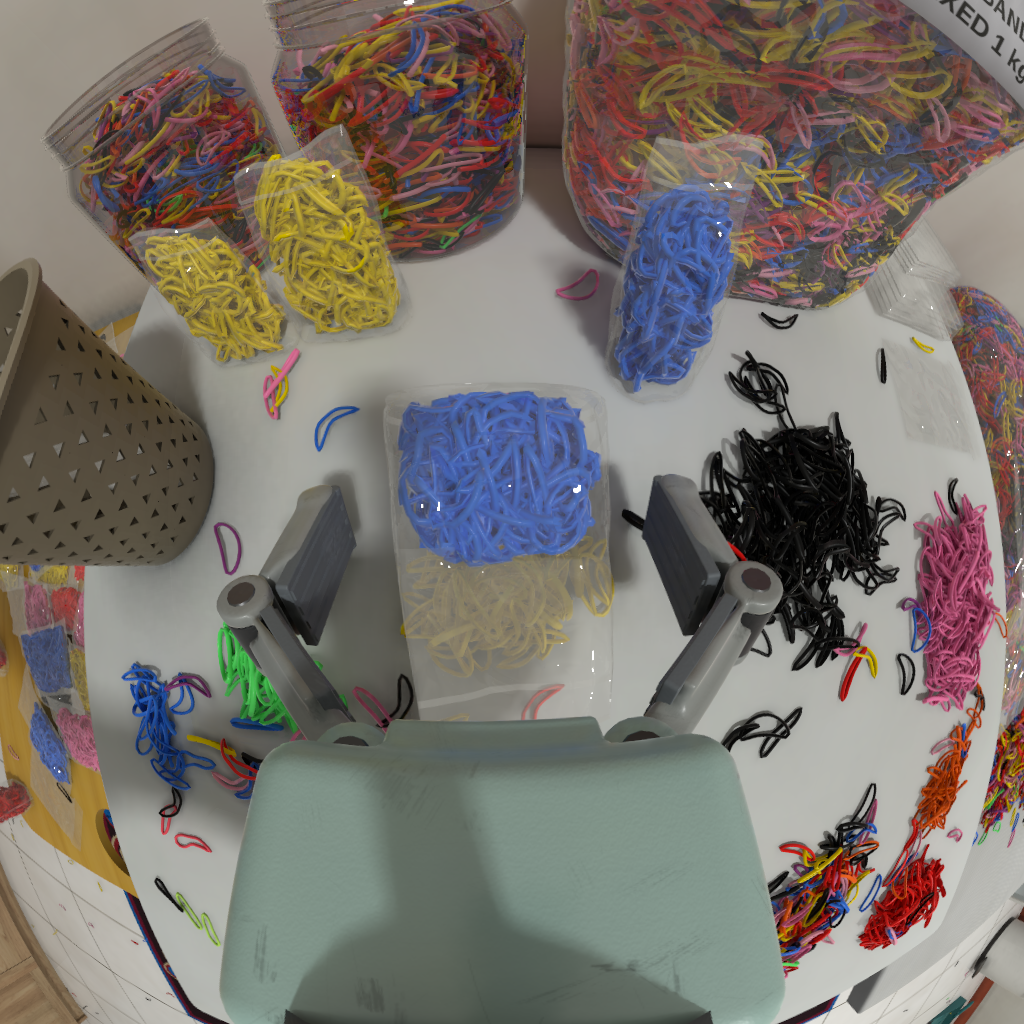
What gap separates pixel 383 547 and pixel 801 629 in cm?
18.0

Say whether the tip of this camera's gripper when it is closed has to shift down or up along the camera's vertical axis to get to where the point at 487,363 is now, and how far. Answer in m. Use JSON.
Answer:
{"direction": "up", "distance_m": 0.064}

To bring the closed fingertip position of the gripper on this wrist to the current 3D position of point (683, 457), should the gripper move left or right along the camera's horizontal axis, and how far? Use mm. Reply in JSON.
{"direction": "right", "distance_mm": 78}

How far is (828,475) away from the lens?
16.2cm

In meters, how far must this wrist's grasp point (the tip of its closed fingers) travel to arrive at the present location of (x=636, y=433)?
0.08

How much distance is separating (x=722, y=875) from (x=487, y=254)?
241 mm

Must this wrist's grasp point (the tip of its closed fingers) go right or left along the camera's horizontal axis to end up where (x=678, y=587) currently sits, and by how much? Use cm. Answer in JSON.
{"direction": "right", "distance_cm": 5.0}

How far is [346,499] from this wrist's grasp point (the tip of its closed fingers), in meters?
0.07

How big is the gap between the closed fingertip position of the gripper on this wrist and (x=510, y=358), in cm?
8.3

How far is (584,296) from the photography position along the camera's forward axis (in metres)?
0.19

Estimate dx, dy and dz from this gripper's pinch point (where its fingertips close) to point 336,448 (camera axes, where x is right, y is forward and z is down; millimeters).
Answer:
(-71, 41, -27)

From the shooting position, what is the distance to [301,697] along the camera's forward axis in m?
0.07

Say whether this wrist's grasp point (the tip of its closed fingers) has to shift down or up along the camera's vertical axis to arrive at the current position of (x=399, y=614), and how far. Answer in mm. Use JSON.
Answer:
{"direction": "down", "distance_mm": 41}

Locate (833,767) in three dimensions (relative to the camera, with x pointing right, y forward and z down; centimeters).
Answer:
(15.8, 14.8, 12.6)

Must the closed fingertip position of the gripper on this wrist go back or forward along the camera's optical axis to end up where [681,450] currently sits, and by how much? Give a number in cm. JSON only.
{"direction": "forward", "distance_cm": 4.1}

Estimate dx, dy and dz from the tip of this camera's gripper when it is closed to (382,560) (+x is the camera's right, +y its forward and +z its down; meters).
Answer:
(-0.047, 0.032, 0.020)

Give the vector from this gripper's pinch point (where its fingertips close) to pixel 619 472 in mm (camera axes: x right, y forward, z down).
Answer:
(49, 39, -15)

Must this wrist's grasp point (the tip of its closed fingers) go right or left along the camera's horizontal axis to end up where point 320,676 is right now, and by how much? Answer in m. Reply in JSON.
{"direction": "left", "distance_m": 0.032}

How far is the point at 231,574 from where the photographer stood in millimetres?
164

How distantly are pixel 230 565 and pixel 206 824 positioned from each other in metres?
0.14
